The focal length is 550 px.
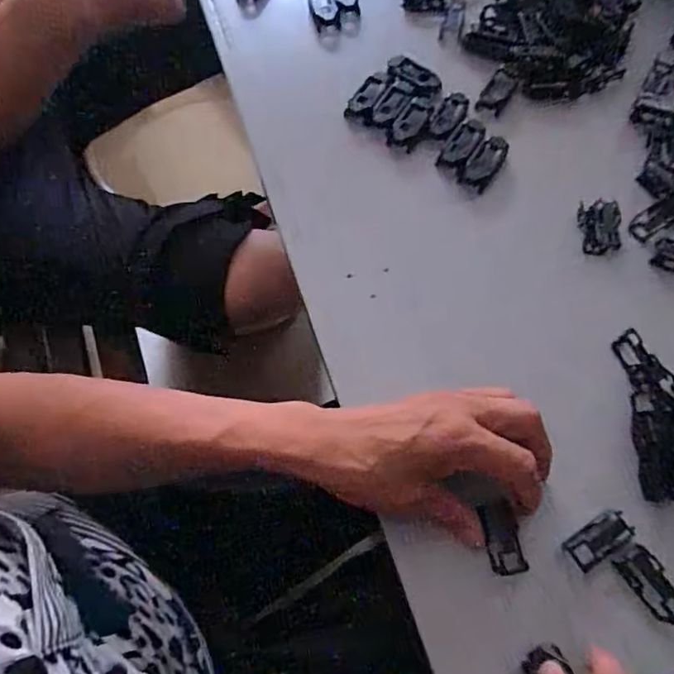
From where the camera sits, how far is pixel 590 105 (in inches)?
18.28

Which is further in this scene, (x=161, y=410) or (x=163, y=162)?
(x=163, y=162)

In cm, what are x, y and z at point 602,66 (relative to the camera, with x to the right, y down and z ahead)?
(23.1, -23.5, 47.7)

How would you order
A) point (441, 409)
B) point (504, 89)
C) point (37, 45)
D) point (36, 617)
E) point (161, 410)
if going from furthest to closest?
point (504, 89) → point (37, 45) → point (161, 410) → point (441, 409) → point (36, 617)

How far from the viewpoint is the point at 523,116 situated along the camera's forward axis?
45.4 centimetres

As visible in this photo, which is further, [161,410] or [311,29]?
[311,29]

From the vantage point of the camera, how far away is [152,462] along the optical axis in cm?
30.9

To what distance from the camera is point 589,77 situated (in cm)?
47.4

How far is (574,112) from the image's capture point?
0.460 m

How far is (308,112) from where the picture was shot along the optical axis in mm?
460

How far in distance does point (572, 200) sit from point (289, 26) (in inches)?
11.94

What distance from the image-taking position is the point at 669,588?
30.0cm

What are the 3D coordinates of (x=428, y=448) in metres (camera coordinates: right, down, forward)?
(0.048, 0.058, 0.284)

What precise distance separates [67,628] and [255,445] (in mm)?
120

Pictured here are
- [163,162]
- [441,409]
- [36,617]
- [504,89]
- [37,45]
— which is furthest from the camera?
[163,162]

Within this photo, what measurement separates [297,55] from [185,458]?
370 mm

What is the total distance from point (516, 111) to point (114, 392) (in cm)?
38.1

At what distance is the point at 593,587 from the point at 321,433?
0.179 meters

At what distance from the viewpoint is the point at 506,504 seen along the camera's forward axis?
31.3cm

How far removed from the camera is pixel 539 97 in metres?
0.463

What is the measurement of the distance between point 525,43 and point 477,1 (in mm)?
77

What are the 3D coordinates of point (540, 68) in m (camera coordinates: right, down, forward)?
(0.175, -0.232, 0.472)

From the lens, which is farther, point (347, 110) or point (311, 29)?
point (311, 29)
